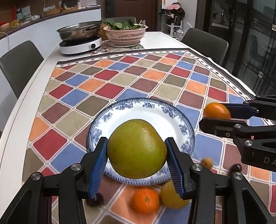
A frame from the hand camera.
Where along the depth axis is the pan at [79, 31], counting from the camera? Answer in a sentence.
Seen from the camera, the pan at [79, 31] lies at a depth of 573 millimetres.
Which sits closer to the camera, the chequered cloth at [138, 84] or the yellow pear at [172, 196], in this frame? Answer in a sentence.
Of the chequered cloth at [138, 84] and the yellow pear at [172, 196], nearest the camera position is the yellow pear.
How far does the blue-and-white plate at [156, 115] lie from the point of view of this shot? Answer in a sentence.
Measured from the camera, the blue-and-white plate at [156, 115] is 331 millimetres away.
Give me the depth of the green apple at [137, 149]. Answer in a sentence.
The z-distance from the camera to the green apple at [137, 149] is 90 millimetres.
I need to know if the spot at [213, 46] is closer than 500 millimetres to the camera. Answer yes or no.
No
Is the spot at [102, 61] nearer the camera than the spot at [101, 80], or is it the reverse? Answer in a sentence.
From the camera's viewpoint, the closer of the spot at [102, 61] and the spot at [101, 80] is the spot at [101, 80].
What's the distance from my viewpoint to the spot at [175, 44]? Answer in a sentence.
The scene depth at the spot at [175, 44] is 794 millimetres.
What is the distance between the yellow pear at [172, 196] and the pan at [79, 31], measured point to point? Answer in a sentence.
The yellow pear at [172, 196] and the pan at [79, 31] sit about 729 millimetres from each other.
